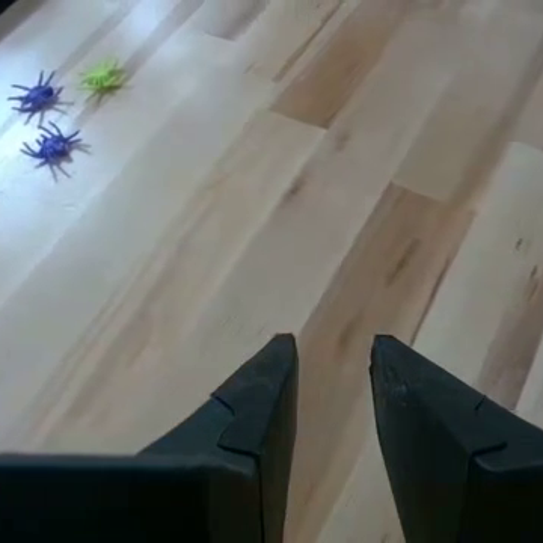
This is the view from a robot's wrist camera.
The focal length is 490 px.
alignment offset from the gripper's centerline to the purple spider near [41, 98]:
16.9 cm left, 5.6 cm up
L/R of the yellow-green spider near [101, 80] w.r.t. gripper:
left
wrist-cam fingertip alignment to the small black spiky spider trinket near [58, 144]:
14.8 cm left, 3.1 cm up
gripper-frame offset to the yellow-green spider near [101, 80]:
13.1 cm left, 6.6 cm up, 23.0 cm forward
